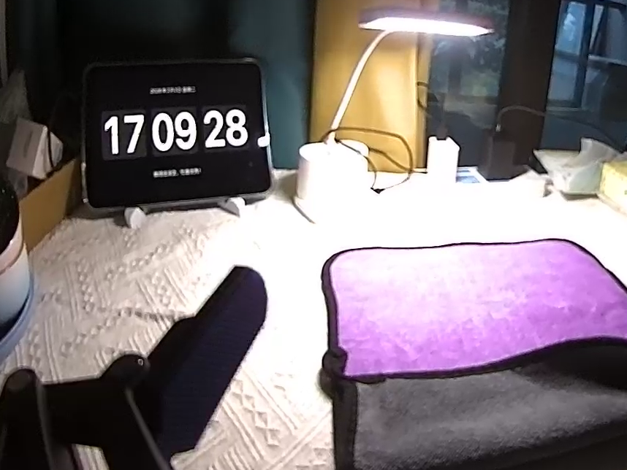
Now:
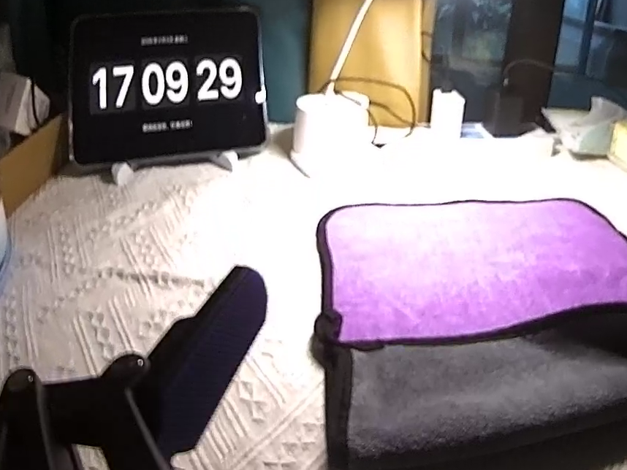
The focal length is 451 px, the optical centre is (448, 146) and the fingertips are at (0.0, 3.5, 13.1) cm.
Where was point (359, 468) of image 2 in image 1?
out of view
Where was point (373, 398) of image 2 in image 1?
[377, 425]
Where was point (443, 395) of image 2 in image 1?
[439, 422]
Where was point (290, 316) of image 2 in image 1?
[300, 353]
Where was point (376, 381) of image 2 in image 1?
[379, 410]
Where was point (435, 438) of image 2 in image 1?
[432, 459]
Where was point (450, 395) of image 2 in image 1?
[446, 422]
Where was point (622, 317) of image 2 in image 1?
[607, 350]
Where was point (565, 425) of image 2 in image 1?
[551, 447]
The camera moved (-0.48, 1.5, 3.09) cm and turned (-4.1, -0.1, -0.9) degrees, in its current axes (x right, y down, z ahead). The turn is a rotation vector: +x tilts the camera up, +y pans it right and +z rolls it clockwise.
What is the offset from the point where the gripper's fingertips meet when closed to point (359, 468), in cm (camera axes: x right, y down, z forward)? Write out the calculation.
In image 1: out of view, so can't triangulate
Estimated depth ≈ 18.2 cm
Right of the camera ≈ -4.5 cm
Down from the camera ≈ 16.3 cm
From the fingertips = (right, down, depth) − fingertips = (-4.5, 16.3, 18.2) − (0.0, 3.5, 13.1) = (-4.5, 12.8, 5.1) cm
If I closed now, would that point be between the fingertips? no
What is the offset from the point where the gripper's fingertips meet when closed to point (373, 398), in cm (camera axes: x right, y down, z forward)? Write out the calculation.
In image 1: (377, 425)
Lens distortion: too large to triangulate
Estimated depth ≈ 22.6 cm
Right of the camera ≈ -4.3 cm
Down from the camera ≈ 14.4 cm
From the fingertips = (right, down, depth) − fingertips = (-4.3, 14.4, 22.6) − (0.0, 3.5, 13.1) = (-4.3, 10.9, 9.5) cm
If I closed now, would that point be between the fingertips? no
